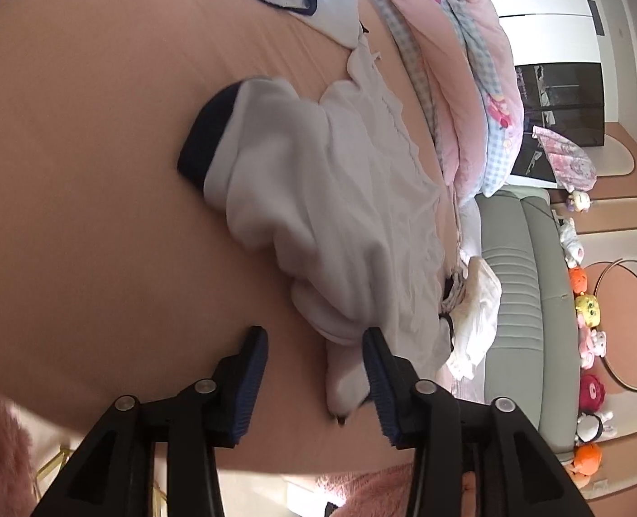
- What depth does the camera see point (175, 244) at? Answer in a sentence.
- It's roughly 9.4 cm from the lens.
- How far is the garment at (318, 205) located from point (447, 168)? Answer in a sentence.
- My estimate is 83.6 cm.
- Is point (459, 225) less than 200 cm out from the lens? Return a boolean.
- True
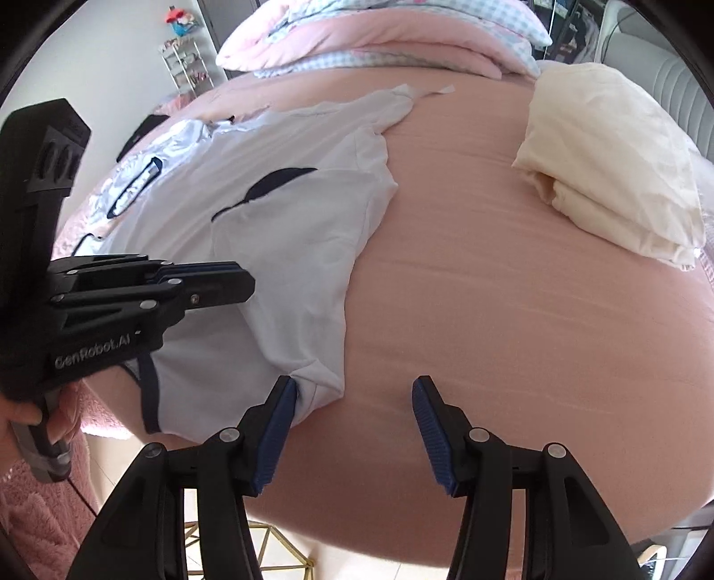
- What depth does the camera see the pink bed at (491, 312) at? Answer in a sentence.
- It's roughly 12.0 cm from the lens.
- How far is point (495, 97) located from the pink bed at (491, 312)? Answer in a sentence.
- My estimate is 42.1 cm.
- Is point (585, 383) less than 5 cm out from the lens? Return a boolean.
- False
